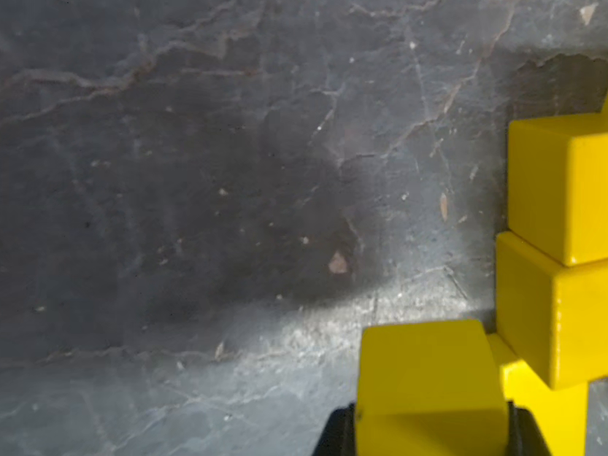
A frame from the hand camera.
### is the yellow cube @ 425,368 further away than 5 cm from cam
yes

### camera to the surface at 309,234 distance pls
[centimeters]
~12.5 cm

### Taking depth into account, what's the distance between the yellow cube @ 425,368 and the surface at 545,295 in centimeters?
~4.4 cm

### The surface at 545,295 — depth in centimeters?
~11.1 cm

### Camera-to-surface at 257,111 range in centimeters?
~11.5 cm

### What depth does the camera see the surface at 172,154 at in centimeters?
~11.6 cm

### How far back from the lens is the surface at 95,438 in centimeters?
~13.3 cm

